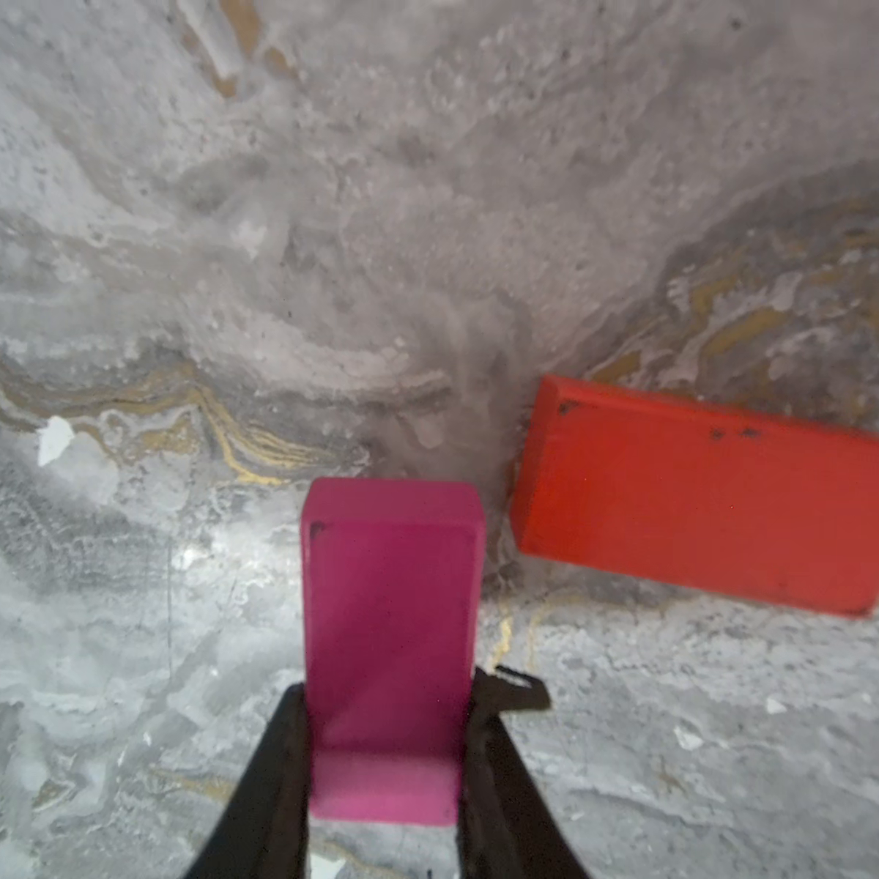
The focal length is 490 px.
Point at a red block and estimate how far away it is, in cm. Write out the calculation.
Pixel: (672, 489)
Edge pixels: (706, 589), (739, 410)
Size in the image = sqrt((739 - 706)^2 + (589 - 410)^2) = 182 px
Physical size: about 2.9 cm
Distance = focal length * physical size / size in the image = 490 * 2.9 / 182 = 7.8 cm
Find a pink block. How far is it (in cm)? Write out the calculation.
Pixel: (393, 535)
Edge pixels: (305, 646), (472, 655)
Size in the image = sqrt((472 - 305)^2 + (655 - 646)^2) = 167 px
Physical size: about 2.7 cm
Distance = focal length * physical size / size in the image = 490 * 2.7 / 167 = 7.9 cm
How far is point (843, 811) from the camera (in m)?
0.114
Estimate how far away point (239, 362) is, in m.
0.099
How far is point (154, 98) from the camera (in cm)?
8.8
